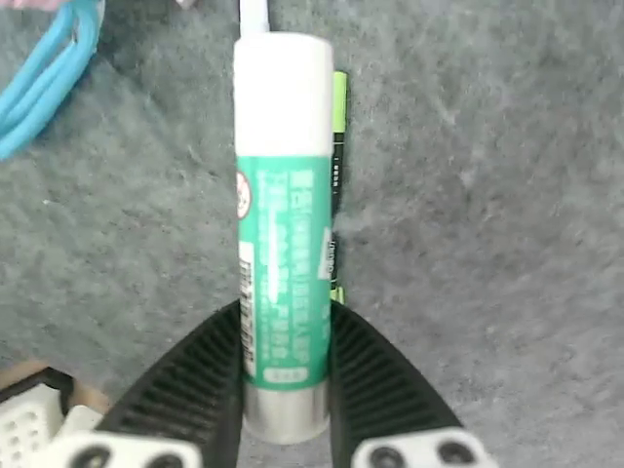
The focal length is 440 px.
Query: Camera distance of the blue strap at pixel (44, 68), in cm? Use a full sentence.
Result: Seen from the camera, the blue strap at pixel (44, 68) lies at a depth of 16.8 cm.
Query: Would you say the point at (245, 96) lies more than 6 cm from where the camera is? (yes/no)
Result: yes
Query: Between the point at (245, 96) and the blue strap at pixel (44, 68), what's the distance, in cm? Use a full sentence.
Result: The distance separating the point at (245, 96) and the blue strap at pixel (44, 68) is roughly 11.9 cm.
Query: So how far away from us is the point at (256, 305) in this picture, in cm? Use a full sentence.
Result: The distance between the lens and the point at (256, 305) is 10.4 cm.
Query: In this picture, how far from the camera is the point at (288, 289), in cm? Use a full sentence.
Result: The camera sees the point at (288, 289) at a depth of 10.1 cm.
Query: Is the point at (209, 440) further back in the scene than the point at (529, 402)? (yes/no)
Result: no
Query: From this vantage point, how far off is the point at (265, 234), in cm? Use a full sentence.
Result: The distance between the lens and the point at (265, 234) is 9.9 cm.
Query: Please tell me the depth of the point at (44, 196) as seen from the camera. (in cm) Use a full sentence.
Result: The image puts the point at (44, 196) at a depth of 19.7 cm.
